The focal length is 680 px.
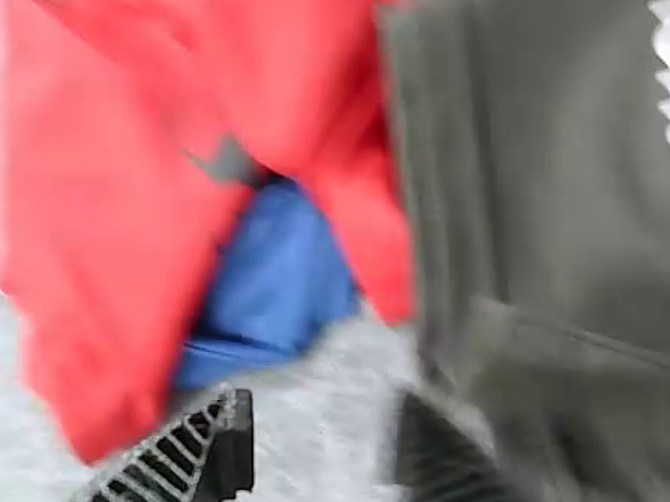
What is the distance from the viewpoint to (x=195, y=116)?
24.3 cm

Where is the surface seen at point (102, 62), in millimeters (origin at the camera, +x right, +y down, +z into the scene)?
(-92, -75, 268)

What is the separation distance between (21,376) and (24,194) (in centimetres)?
8.5

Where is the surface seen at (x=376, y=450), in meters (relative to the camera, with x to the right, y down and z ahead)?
(0.013, 0.063, 0.215)

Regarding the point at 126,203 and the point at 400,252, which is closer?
the point at 400,252

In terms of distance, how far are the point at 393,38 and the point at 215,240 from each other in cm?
8.4

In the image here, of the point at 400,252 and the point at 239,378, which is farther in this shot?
the point at 239,378

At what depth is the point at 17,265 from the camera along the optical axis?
273 millimetres

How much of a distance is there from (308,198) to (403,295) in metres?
0.05

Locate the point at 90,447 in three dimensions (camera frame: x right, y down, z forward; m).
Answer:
(-0.091, 0.073, 0.244)

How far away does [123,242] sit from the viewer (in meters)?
0.24

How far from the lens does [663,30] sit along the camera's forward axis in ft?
0.65

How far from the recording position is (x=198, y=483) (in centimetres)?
10.0

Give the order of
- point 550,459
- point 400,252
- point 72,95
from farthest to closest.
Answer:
point 72,95, point 400,252, point 550,459

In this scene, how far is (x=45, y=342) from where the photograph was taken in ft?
0.84

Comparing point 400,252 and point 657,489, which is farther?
point 400,252

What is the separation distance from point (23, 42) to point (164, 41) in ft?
0.27

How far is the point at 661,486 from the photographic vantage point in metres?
0.17

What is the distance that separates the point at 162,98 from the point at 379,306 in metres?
0.11

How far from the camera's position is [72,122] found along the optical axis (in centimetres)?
26.9

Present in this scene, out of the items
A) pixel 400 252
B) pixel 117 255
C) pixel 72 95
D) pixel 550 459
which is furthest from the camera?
pixel 72 95

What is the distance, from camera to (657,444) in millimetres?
174

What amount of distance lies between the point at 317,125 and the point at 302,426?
0.329ft
